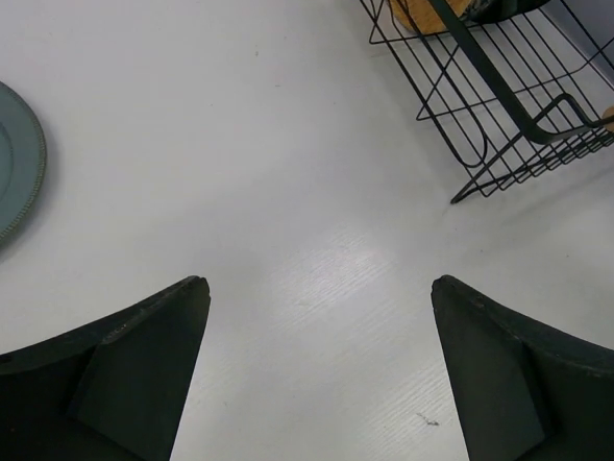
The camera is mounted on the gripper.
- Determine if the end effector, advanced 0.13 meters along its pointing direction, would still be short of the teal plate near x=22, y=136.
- yes
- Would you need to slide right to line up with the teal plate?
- no
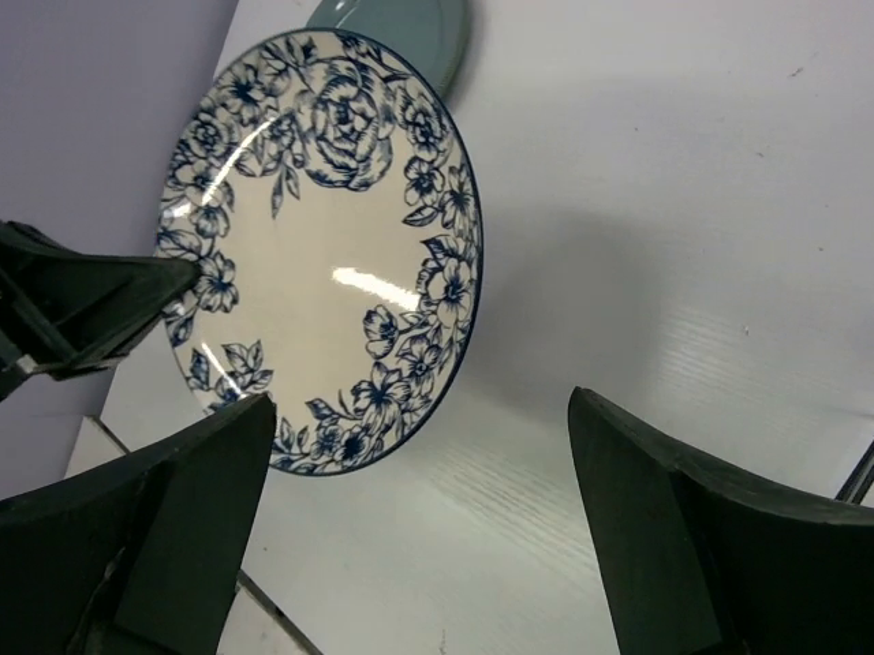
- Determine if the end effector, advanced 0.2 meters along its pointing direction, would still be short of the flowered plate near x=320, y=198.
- no
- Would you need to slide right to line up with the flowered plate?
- no
